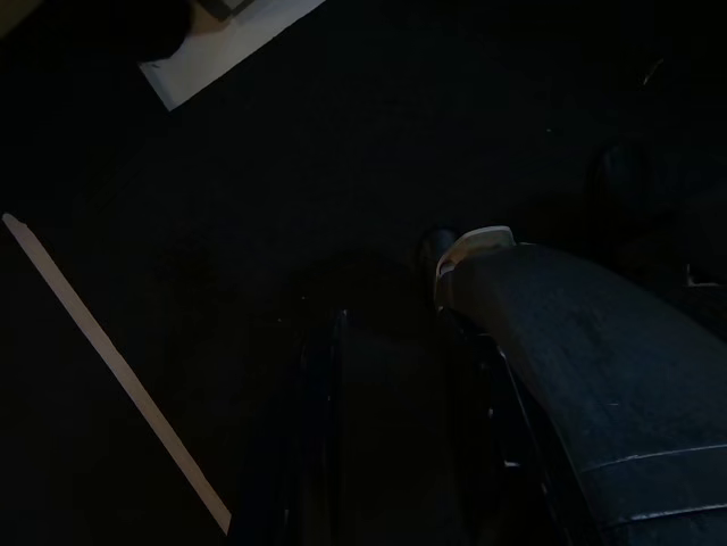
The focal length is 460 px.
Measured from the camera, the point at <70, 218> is 25.3 inches away.
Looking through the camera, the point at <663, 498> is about 3.6 inches away.
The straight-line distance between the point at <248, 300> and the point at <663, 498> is 23.5 inches.
